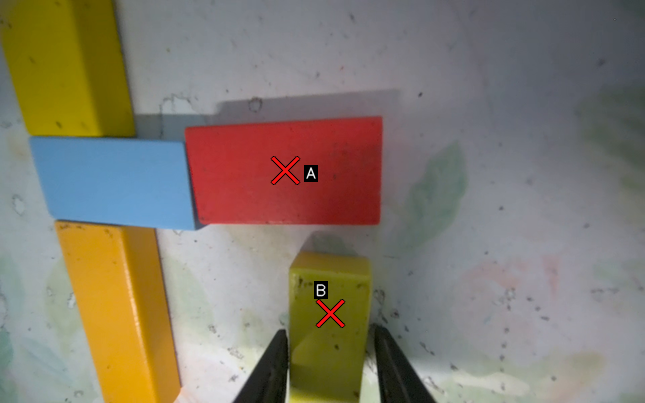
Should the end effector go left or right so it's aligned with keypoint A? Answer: Left.
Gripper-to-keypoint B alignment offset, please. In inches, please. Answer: Right by 0.1 inches; up by 0.9 inches.
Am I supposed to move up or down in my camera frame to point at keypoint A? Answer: Up.
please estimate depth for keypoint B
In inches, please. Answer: 3.0 inches.
